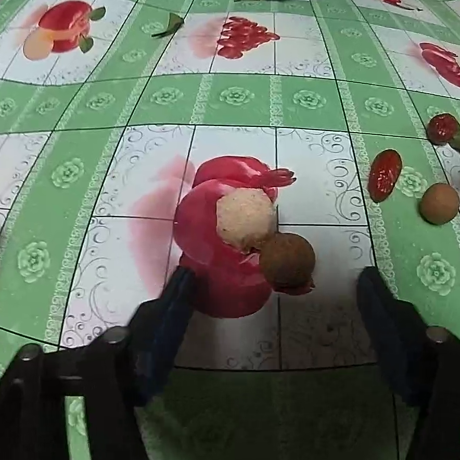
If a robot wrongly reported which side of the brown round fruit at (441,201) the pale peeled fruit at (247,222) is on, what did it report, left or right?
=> right
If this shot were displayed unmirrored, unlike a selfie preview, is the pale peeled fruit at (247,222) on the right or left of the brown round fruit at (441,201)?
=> left
